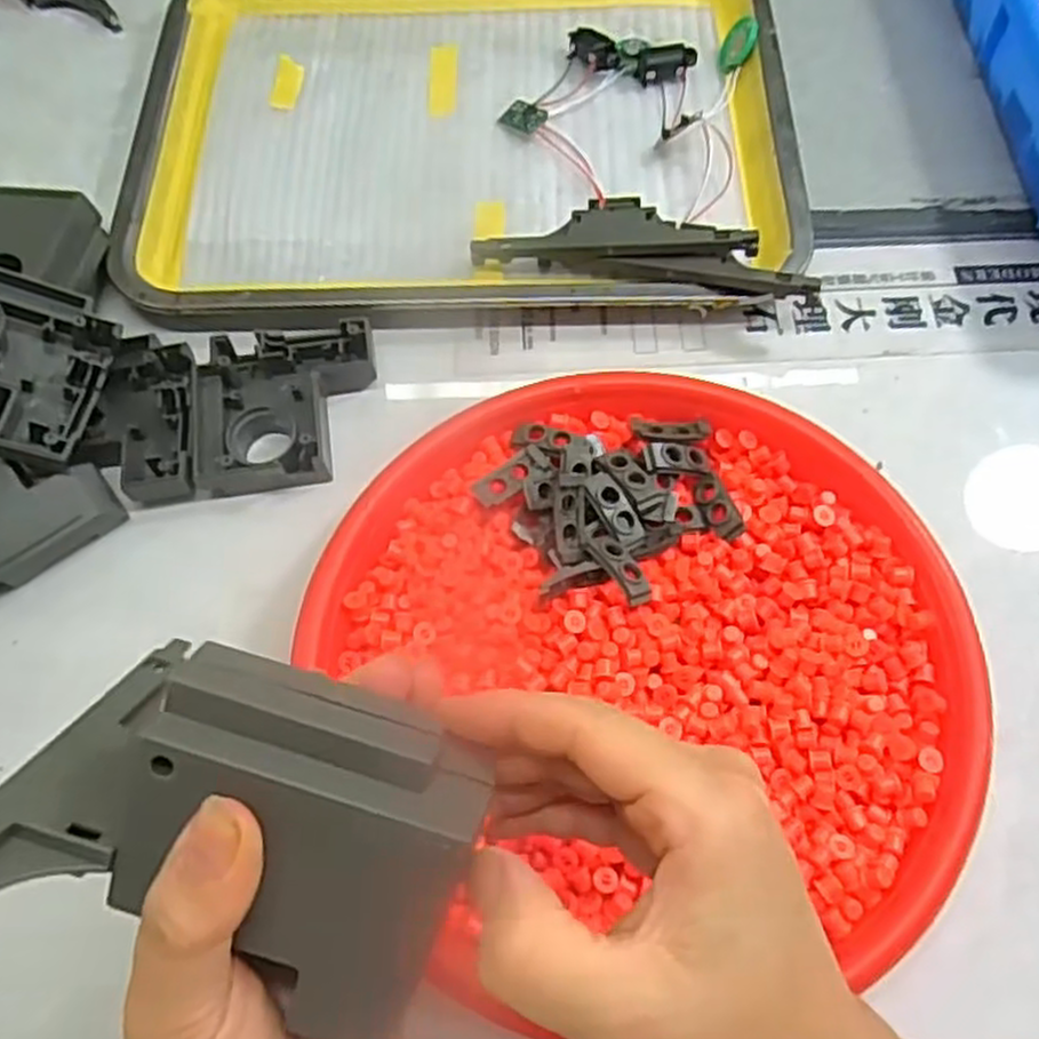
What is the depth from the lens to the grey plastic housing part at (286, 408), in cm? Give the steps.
Opposite edges: (193, 379), (375, 379)
Real span parallel to the image plane ≈ 8.5 cm
Apparent span = 375 - 193 = 182 px
Focal length ≈ 860 px
Depth = focal length × real span / apparent span = 860 × 8.5 / 182 = 40.2 cm
